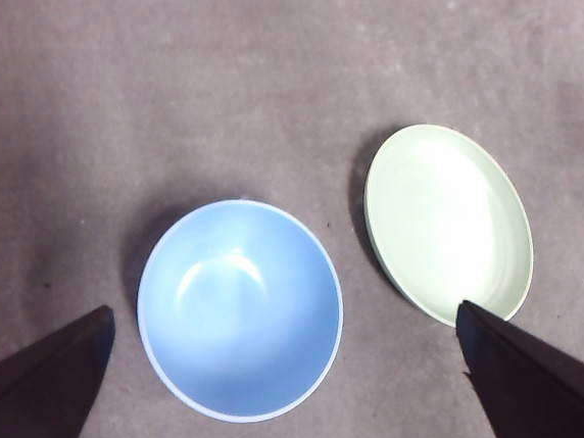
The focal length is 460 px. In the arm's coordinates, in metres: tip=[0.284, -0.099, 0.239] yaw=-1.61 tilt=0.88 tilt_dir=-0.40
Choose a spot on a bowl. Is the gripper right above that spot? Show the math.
Bowl: pixel (240, 309)
Spot straight below the gripper: (170, 376)
Offset right in the image ≈ 0.053 m
Offset up in the image ≈ 0.051 m
Image right, in the arm's axes = (cos(yaw), sin(yaw)) = (cos(-1.61), sin(-1.61)) = (-0.039, -0.999)
Image up, in the arm's axes = (-sin(yaw), cos(yaw)) = (0.999, -0.039)
Move = offset right × image right + offset up × image up = 0.053 × (-0.039, -0.999) + 0.051 × (0.999, -0.039) = (0.049, -0.055) m
Target = tip + move = (0.284, -0.099) + (0.049, -0.055) = (0.333, -0.154) m
Distance to move = √(0.049² + (-0.055)²) = 0.074 m
Lined up (within 0.02 m)? 0.074 ≥ 0.02, so no
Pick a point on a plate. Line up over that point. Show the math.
Plate: pixel (448, 220)
Spot straight below the gripper: (170, 376)
Offset right in the image ≈ 0.264 m
Offset up in the image ≈ 0.159 m
Image right, in the arm's axes = (cos(yaw), sin(yaw)) = (cos(-1.61), sin(-1.61)) = (-0.039, -0.999)
Image up, in the arm's axes = (-sin(yaw), cos(yaw)) = (0.999, -0.039)
Move = offset right × image right + offset up × image up = 0.264 × (-0.039, -0.999) + 0.159 × (0.999, -0.039) = (0.149, -0.270) m
Target = tip + move = (0.284, -0.099) + (0.149, -0.270) = (0.433, -0.369) m
Distance to move = √(0.149² + (-0.270)²) = 0.308 m
Already lined up (within 0.02 m)? 0.308 ≥ 0.02, so no
